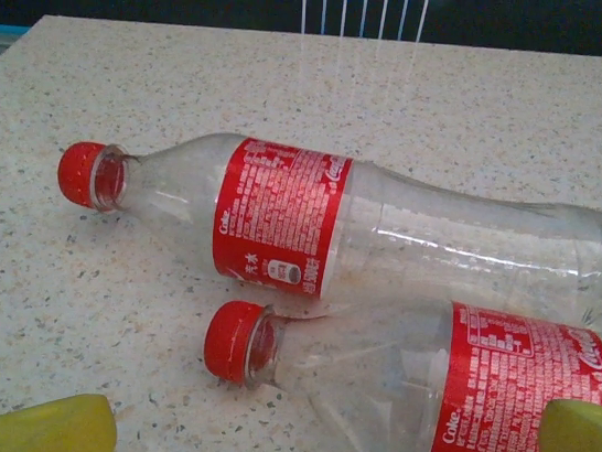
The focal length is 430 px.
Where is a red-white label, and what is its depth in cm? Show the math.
Location: (280, 193)
Endpoints: (260, 283), (293, 147)
Span in the image = √((293 - 260)² + (283 - 147)²) = 140 px
Physical span ≈ 5.6 cm
Depth = focal length × physical span / span in the image = 430 × 5.6 / 140 = 17.2 cm
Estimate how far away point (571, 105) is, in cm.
35.0
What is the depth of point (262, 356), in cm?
16.3
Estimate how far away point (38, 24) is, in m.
0.371
